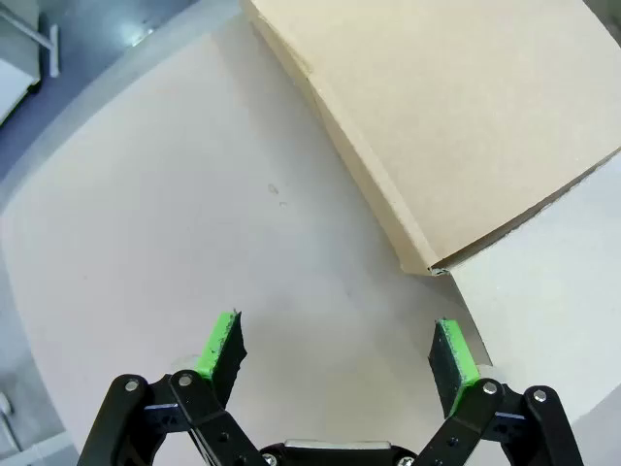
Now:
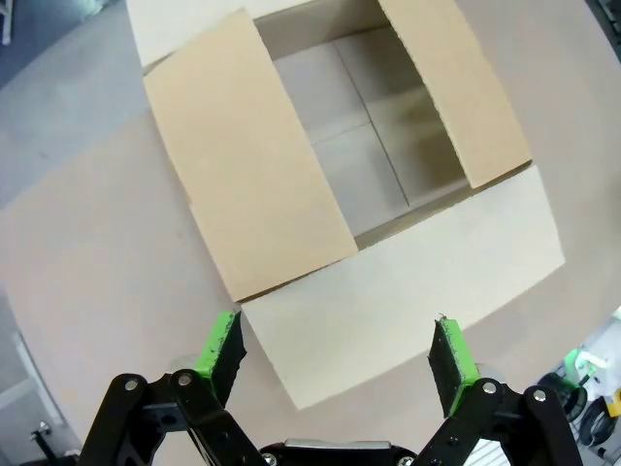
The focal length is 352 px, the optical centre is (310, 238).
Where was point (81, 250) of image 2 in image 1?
[156, 241]
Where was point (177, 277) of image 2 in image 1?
[319, 278]
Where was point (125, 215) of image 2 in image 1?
[227, 179]
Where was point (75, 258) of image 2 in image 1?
[145, 254]
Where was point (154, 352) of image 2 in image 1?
[275, 409]
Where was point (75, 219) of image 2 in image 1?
[147, 194]
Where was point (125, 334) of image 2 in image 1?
hidden
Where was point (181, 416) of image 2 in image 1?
on the gripper
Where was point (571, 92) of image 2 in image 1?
out of view
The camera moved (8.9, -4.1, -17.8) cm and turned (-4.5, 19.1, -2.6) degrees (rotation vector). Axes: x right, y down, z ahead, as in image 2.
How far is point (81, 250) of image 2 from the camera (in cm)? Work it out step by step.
Match in image 1: (156, 241)
Lens distortion: too large to triangulate
Depth ≈ 39.1 cm
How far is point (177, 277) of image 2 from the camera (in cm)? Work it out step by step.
Match in image 1: (319, 278)
Lens distortion: too large to triangulate
Depth ≈ 41.4 cm
